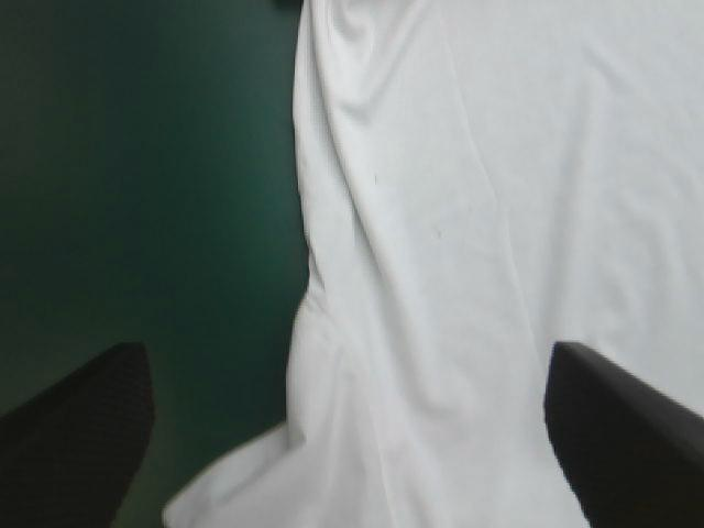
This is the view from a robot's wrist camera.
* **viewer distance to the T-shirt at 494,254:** 33.5 cm
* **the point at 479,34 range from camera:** 35.5 cm
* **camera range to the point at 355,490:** 31.2 cm
